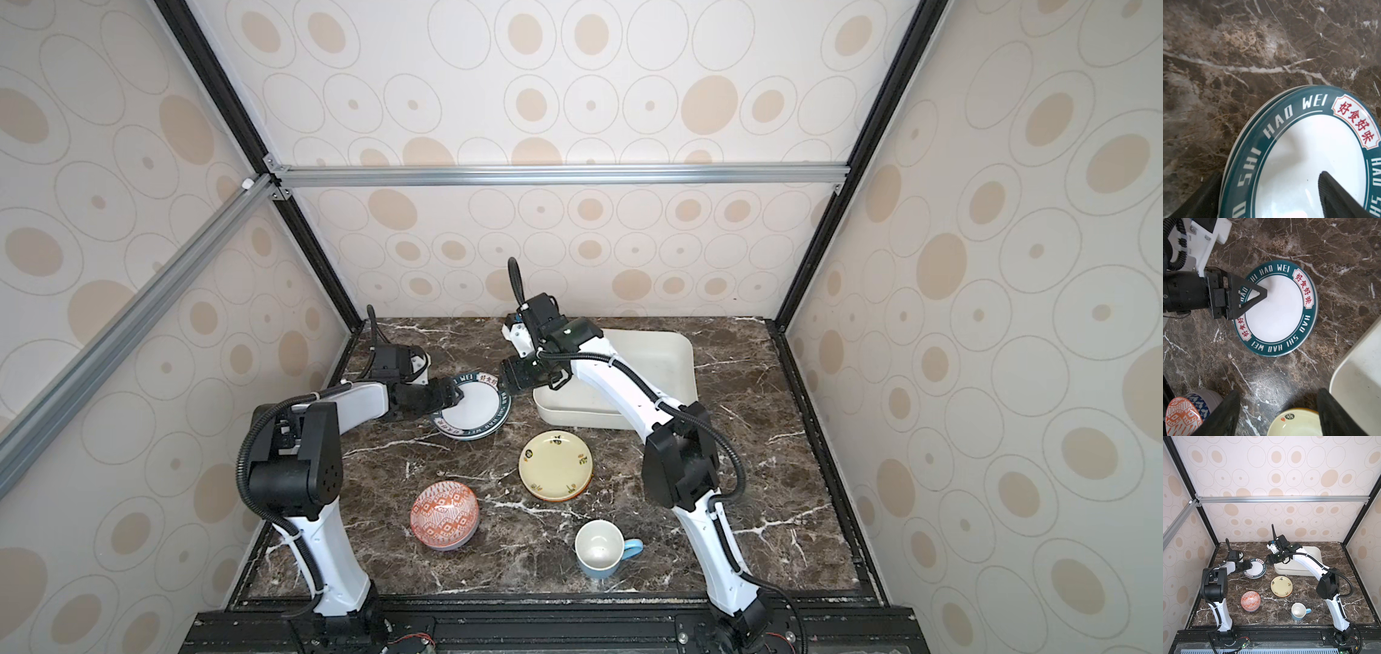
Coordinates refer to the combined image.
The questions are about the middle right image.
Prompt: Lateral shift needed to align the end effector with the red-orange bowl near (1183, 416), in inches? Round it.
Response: 8 inches left

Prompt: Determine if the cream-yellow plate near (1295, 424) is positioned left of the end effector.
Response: no

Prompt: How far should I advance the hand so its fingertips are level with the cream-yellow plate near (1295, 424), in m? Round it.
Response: around 0.06 meters

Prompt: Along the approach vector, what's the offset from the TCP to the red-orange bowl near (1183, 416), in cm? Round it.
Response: around 10 centimeters

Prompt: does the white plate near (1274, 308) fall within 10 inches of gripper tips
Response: yes

